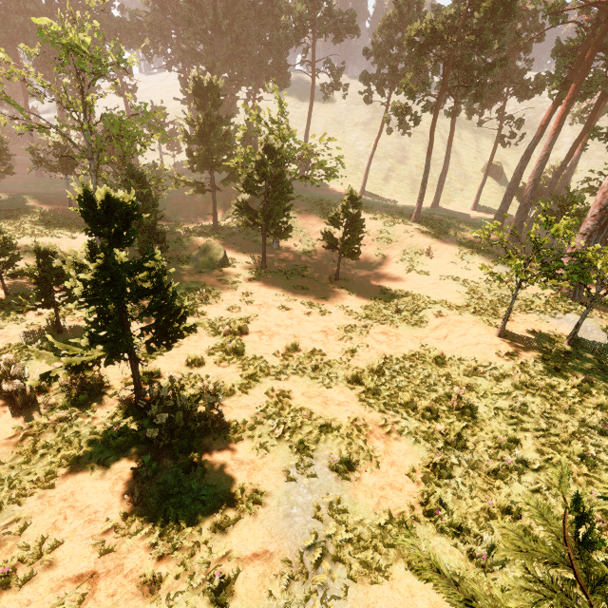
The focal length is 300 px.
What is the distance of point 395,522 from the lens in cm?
646

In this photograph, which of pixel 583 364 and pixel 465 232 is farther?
pixel 465 232

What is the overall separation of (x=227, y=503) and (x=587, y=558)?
6.26 m

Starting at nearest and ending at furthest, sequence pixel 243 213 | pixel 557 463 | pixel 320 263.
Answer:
1. pixel 557 463
2. pixel 243 213
3. pixel 320 263

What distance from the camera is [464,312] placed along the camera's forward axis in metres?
16.0

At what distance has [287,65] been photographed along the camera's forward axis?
43.0 m

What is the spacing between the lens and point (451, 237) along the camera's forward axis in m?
28.3

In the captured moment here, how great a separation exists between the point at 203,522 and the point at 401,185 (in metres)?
53.8

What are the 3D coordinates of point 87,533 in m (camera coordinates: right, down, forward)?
(-4.18, 4.43, 5.88)

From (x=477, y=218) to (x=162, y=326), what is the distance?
138 ft

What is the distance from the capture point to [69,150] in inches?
1091

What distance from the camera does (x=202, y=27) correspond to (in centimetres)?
4172

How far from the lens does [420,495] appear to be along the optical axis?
7.21 meters

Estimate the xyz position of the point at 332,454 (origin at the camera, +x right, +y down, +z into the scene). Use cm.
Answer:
(73, 392, 791)

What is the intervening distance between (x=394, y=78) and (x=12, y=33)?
45657 millimetres

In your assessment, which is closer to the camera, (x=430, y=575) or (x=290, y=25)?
(x=430, y=575)

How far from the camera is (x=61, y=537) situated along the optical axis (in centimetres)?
577

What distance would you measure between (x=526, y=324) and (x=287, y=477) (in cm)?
1442

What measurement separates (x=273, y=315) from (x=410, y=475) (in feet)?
31.9

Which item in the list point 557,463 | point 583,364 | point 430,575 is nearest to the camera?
point 430,575

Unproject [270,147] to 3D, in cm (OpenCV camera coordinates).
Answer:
(-213, -986, 1917)

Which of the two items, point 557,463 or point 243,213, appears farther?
point 243,213

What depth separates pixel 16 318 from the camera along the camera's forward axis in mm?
12672
